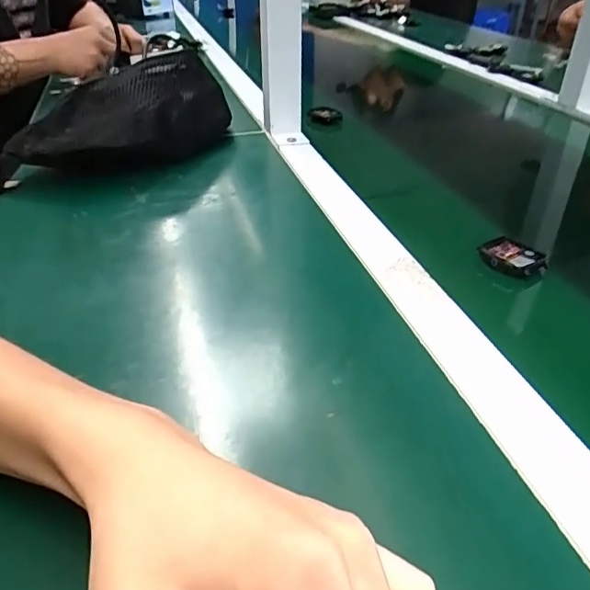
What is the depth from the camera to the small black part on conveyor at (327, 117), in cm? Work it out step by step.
Edge pixels: (307, 114), (342, 118)
Physical size across the line of sight: about 4.8 cm
Apparent size = sqrt((342 - 307)^2 + (118 - 114)^2) = 35 px
Focal length: about 530 px
Depth = focal length * physical size / apparent size = 530 * 4.8 / 35 = 72.7 cm
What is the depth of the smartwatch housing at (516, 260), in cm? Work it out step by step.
Edge pixels: (481, 244), (542, 272)
Physical size across the line of sight: about 5.2 cm
Apparent size = sqrt((542 - 481)^2 + (272 - 244)^2) = 67 px
Depth = focal length * physical size / apparent size = 530 * 5.2 / 67 = 41.1 cm
